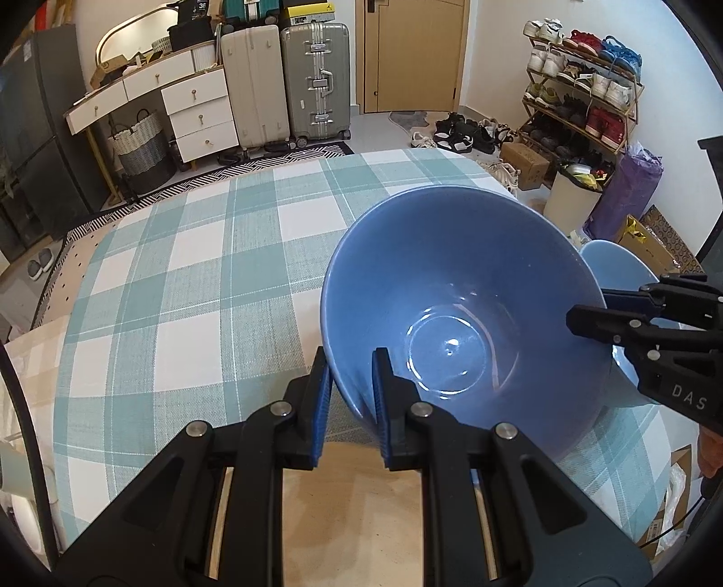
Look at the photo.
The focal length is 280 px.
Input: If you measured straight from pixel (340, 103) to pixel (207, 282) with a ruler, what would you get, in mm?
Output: It's about 1742 mm.
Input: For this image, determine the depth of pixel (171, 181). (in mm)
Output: Pixel (171, 181) sits about 1596 mm away.
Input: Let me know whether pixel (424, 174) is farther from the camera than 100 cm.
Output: no
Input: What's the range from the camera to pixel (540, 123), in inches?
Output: 57.0 in or so.
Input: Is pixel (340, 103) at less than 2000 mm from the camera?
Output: yes
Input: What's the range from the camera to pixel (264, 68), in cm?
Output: Somewhere near 124.5 cm.
